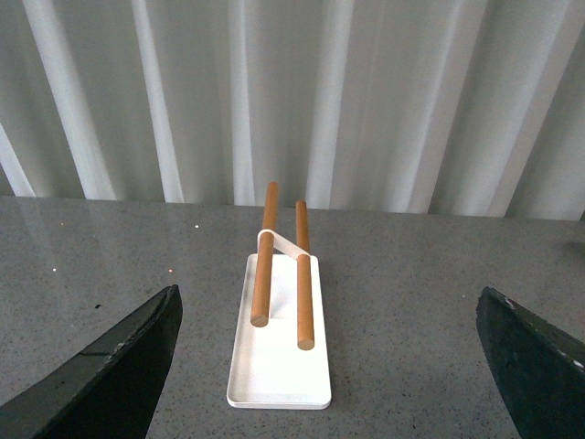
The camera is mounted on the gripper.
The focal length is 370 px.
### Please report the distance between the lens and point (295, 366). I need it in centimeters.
About 40.1 centimeters

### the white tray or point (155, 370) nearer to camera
Point (155, 370)

